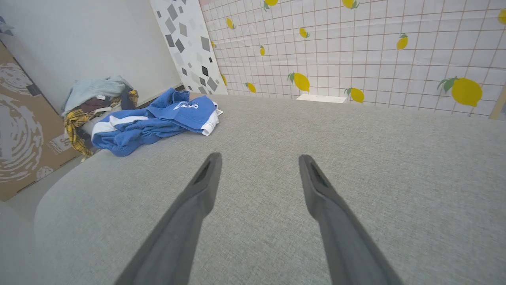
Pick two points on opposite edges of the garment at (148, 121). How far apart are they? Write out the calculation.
Actual size ≈ 25.4 cm
Endpoints: (92, 135), (215, 105)
Size in the image = √((215 − 92)² + (135 − 105)²) = 127 px
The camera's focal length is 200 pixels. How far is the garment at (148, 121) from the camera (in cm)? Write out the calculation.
Distance from the camera = focal length × actual size / size in the image = 200 × 25.4 / 127 = 40.0 cm
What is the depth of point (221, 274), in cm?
16.8
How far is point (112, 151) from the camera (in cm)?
38.3
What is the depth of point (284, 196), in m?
0.212
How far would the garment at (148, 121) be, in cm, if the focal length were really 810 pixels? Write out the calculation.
Distance from the camera = focal length × actual size / size in the image = 810 × 25.4 / 127 = 162.0 cm
